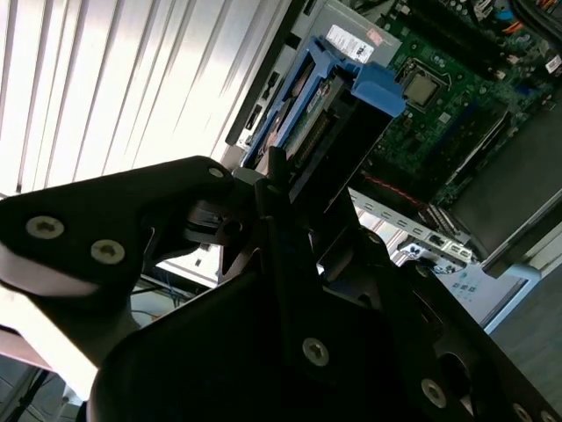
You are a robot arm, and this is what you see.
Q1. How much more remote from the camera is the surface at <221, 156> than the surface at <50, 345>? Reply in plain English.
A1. Depth-wise, the surface at <221, 156> exceeds the surface at <50, 345> by 465 mm.

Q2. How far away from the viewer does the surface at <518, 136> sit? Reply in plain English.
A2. The depth of the surface at <518, 136> is 473 mm.

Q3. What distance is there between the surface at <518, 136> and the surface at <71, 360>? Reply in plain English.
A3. The distance of the surface at <518, 136> from the surface at <71, 360> is about 564 mm.

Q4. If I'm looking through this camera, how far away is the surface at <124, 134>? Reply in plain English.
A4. The distance between the lens and the surface at <124, 134> is 518 mm.

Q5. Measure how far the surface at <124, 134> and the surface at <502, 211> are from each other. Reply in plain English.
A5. As the crow flies, the surface at <124, 134> to the surface at <502, 211> is 536 mm.

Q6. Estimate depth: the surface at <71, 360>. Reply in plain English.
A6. Relative to the camera, the surface at <71, 360> sits at a depth of 64 mm.

